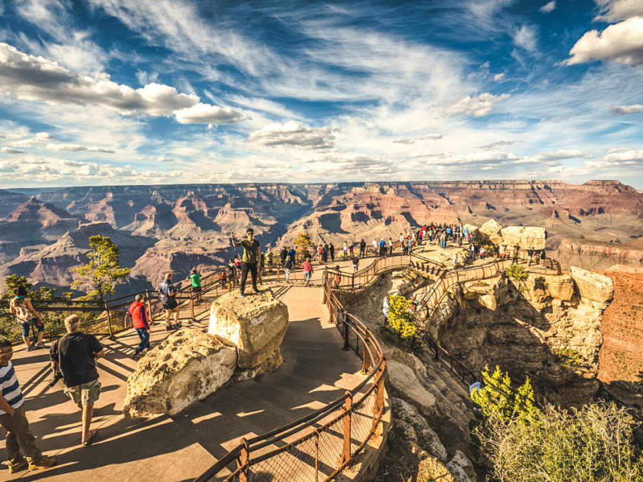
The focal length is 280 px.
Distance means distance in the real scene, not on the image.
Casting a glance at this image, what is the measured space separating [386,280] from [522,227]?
61.9 ft

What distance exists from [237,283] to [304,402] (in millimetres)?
12631

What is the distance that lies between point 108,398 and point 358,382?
17.9 ft

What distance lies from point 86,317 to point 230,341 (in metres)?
24.4

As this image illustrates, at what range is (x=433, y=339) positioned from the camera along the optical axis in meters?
15.5

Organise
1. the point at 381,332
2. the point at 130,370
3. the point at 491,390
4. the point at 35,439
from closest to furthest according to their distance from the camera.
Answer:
the point at 35,439 → the point at 130,370 → the point at 491,390 → the point at 381,332

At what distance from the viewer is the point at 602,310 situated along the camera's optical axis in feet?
69.3

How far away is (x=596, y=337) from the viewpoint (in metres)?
21.7

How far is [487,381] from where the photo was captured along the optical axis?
1031 centimetres

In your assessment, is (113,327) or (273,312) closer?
(273,312)

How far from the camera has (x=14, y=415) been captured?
3.82 metres

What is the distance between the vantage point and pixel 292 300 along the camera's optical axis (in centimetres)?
1247

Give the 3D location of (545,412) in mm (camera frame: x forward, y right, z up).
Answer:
(16422, 12922, -10016)

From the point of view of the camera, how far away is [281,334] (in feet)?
23.3

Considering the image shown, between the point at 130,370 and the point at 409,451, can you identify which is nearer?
the point at 409,451

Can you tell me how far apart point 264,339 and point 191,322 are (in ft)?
16.5

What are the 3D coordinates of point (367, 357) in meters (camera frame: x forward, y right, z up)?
(6.87, 1.12, -2.91)

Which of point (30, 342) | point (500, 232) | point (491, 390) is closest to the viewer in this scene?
point (30, 342)

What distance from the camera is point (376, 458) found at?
480cm

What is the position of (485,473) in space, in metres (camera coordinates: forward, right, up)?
(7.85, 4.54, -6.52)

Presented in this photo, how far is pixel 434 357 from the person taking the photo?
14613 millimetres

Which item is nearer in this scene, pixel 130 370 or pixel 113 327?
pixel 130 370

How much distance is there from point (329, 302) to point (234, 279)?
7.54 m
